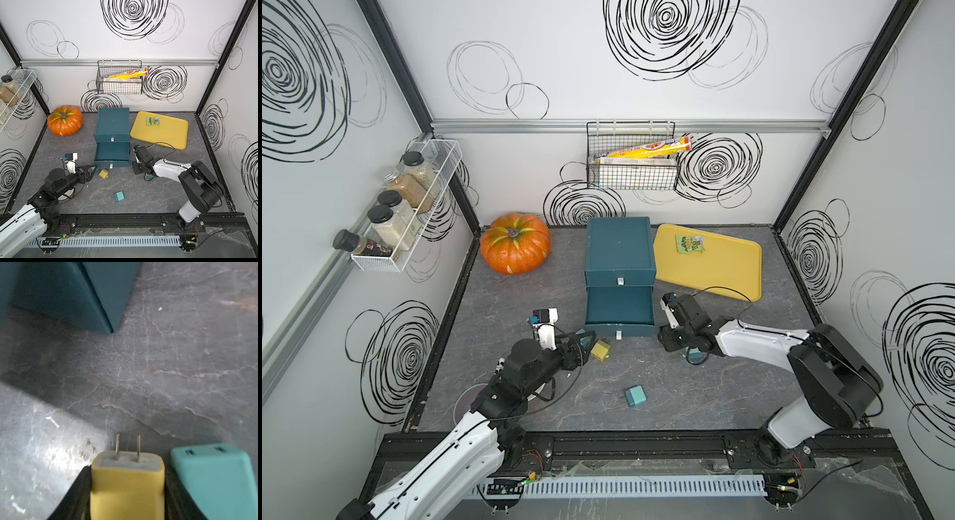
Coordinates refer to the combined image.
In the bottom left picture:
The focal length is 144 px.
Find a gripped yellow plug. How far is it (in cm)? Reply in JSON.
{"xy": [127, 487], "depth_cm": 7.5}
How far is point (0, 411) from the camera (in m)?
0.129
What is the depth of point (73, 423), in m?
0.119
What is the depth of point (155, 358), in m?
0.112
